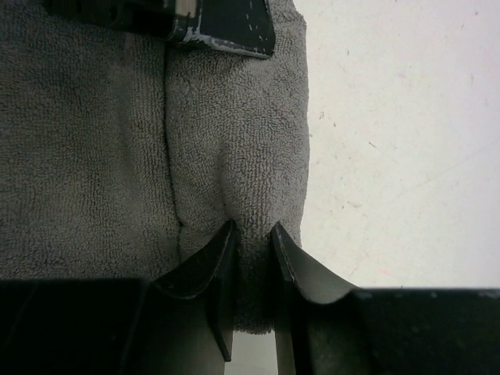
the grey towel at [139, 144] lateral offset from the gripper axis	Left by 5.9 centimeters
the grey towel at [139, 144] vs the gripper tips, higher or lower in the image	Higher
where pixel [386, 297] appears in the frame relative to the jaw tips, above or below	Below
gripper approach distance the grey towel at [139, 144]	3.9 centimeters
